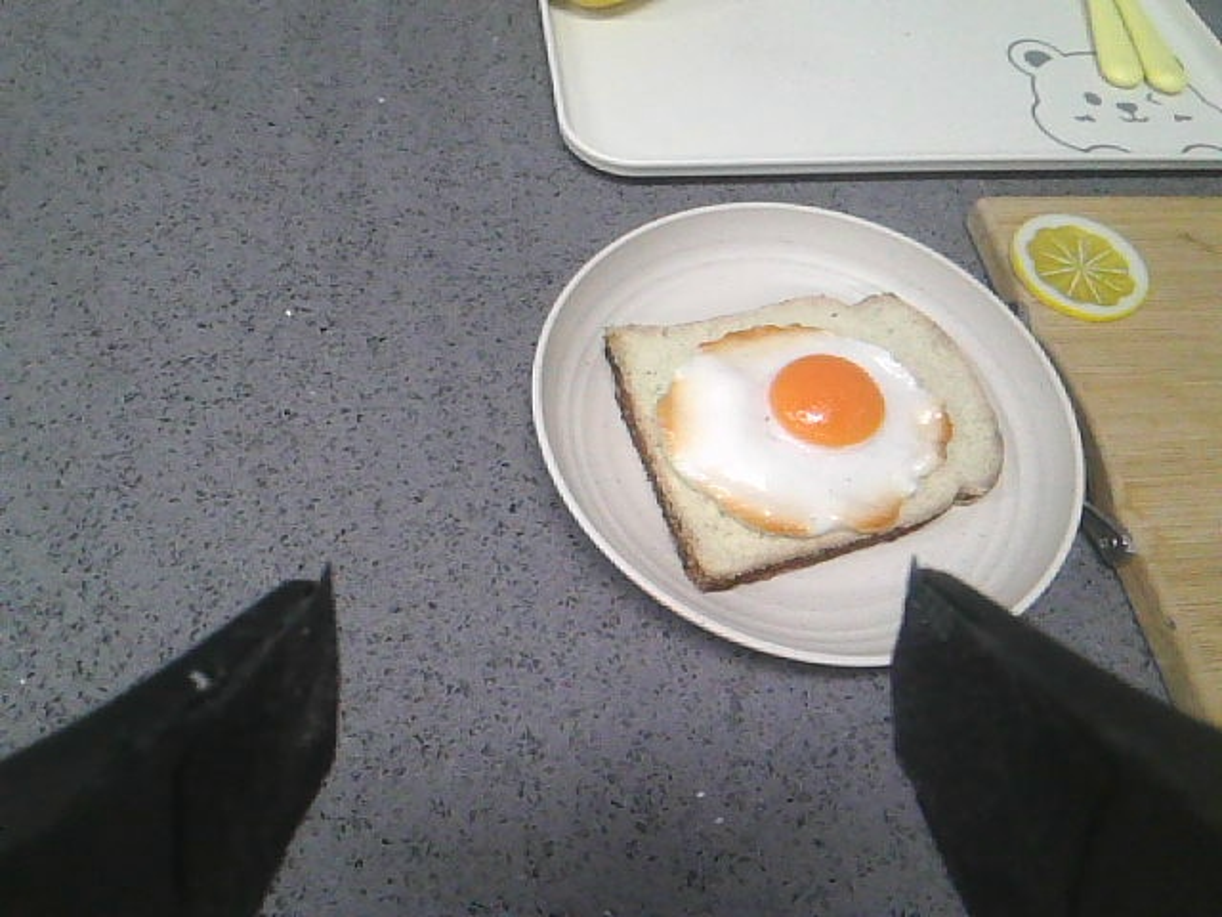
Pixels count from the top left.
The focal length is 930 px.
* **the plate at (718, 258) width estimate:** 8 inches.
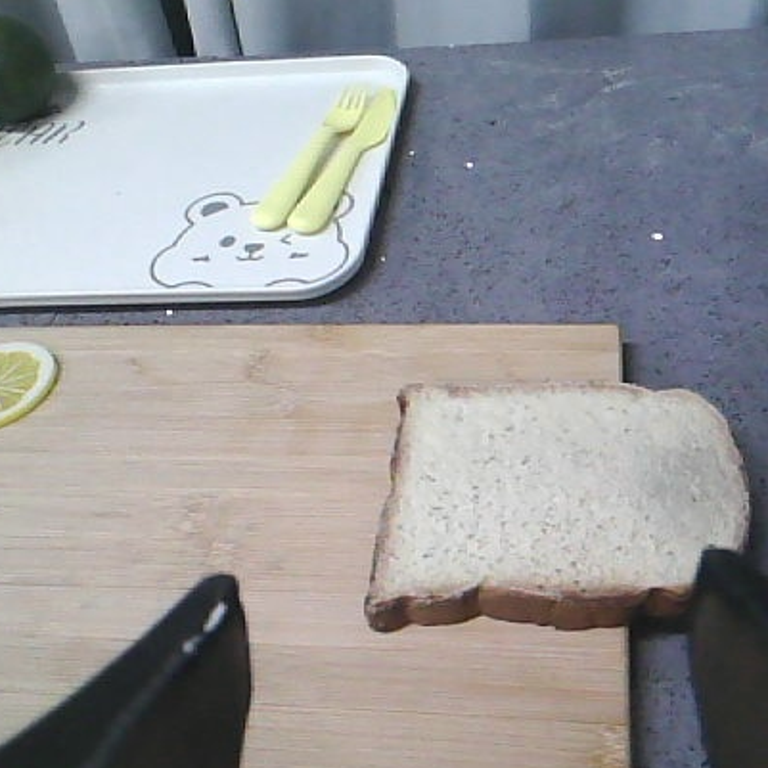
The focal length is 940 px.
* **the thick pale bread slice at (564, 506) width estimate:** 5 inches.
